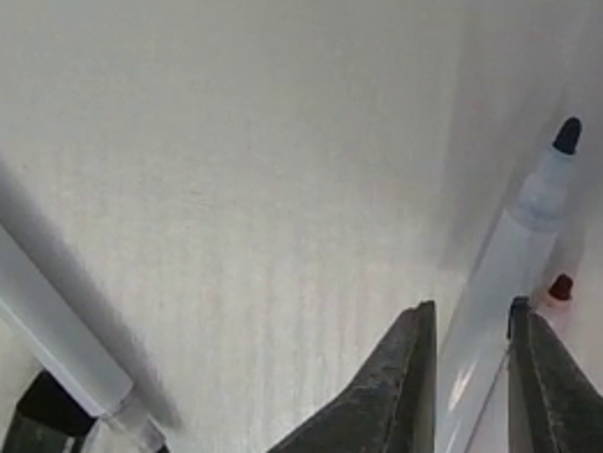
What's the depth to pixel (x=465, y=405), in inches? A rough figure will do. 7in
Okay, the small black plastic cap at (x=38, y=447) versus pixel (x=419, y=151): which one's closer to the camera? pixel (x=419, y=151)
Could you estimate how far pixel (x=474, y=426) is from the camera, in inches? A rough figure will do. 7in
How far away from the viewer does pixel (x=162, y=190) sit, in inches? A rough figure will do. 6in
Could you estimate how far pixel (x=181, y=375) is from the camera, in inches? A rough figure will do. 7in
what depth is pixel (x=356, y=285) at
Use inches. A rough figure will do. 6in
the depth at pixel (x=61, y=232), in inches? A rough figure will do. 7in
